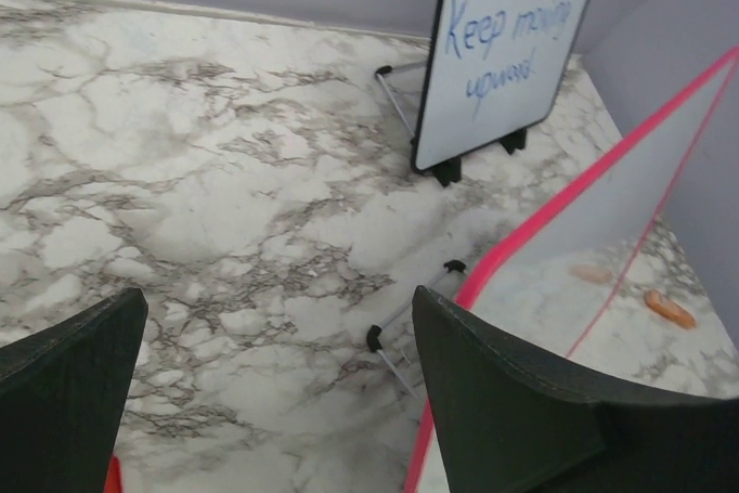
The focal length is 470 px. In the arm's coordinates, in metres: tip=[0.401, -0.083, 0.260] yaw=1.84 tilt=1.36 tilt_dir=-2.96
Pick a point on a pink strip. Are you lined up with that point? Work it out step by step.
Pink strip: pixel (495, 259)
Where the gripper would land if lowered vertically: (165, 401)
Error right in the picture: about 0.075 m
Error up in the picture: about 0.018 m
Picture right, in the arm's axes = (cos(yaw), sin(yaw)) = (cos(1.84), sin(1.84)) = (-0.266, 0.964)
Picture up, in the arm's axes = (-sin(yaw), cos(yaw)) = (-0.964, -0.266)
Move = error right * picture right + error up * picture up = 0.075 * (-0.266, 0.964) + 0.018 * (-0.964, -0.266) = (-0.037, 0.068) m
New position = tip + move = (0.401, -0.083) + (-0.037, 0.068) = (0.364, -0.015) m
Length of the move = sqrt((-0.037)^2 + 0.068^2) = 0.077 m
Lined up (within 0.02 m)? 0.077 >= 0.02, so no
